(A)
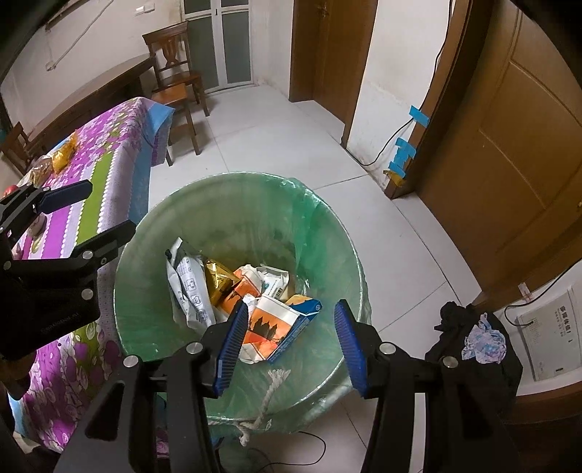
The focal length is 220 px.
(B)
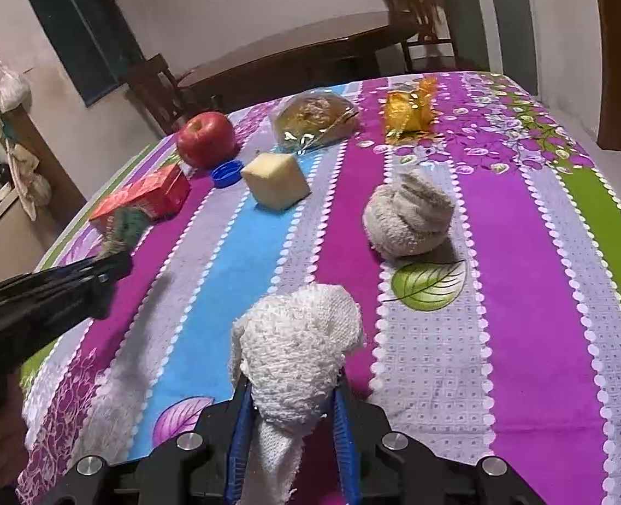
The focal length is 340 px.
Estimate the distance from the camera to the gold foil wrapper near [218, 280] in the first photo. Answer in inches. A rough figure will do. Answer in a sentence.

The estimated depth of the gold foil wrapper near [218, 280] in the first photo from the camera is 11in.

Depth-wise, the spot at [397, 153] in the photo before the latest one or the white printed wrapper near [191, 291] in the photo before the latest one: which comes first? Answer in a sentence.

Of the white printed wrapper near [191, 291] in the photo before the latest one and the spot at [397, 153] in the photo before the latest one, the one nearer the lens is the white printed wrapper near [191, 291] in the photo before the latest one.

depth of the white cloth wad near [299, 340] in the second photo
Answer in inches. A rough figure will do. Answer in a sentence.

Judging by eye, the white cloth wad near [299, 340] in the second photo is 4in from the camera.

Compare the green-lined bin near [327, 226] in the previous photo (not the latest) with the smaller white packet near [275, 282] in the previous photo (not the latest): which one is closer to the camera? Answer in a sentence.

From the camera's viewpoint, the closer of the green-lined bin near [327, 226] in the previous photo (not the latest) and the smaller white packet near [275, 282] in the previous photo (not the latest) is the green-lined bin.

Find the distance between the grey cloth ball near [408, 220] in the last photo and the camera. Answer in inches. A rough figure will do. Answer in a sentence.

The estimated depth of the grey cloth ball near [408, 220] in the last photo from the camera is 7in.

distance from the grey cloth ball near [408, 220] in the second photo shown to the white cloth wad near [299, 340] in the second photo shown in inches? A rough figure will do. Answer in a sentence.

Measured in 3D, the distance from the grey cloth ball near [408, 220] in the second photo shown to the white cloth wad near [299, 340] in the second photo shown is 4in.

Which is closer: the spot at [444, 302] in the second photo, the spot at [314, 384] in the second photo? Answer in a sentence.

Of the spot at [444, 302] in the second photo and the spot at [314, 384] in the second photo, nearest the camera position is the spot at [314, 384] in the second photo.

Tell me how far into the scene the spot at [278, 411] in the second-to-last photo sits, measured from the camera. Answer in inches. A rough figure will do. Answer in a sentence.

The camera is separated from the spot at [278, 411] in the second-to-last photo by 5in.

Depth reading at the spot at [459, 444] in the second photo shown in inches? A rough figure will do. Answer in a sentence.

The camera sees the spot at [459, 444] in the second photo shown at a depth of 5in.

